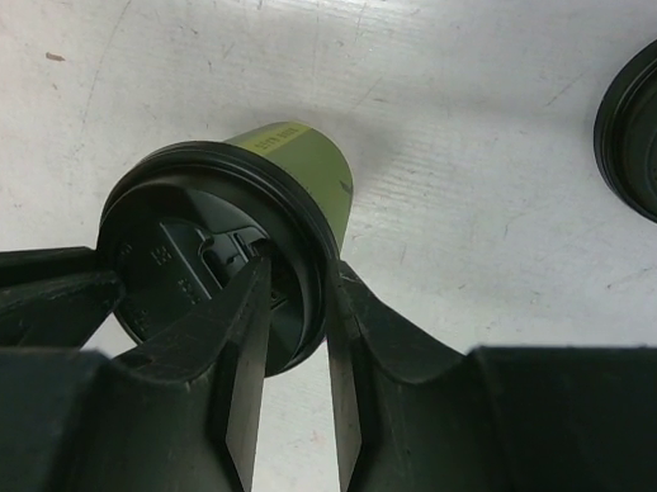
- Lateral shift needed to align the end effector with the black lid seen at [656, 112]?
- right 14.3 cm
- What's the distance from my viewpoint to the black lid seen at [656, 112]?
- 19.8 cm
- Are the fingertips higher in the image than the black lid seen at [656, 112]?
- no
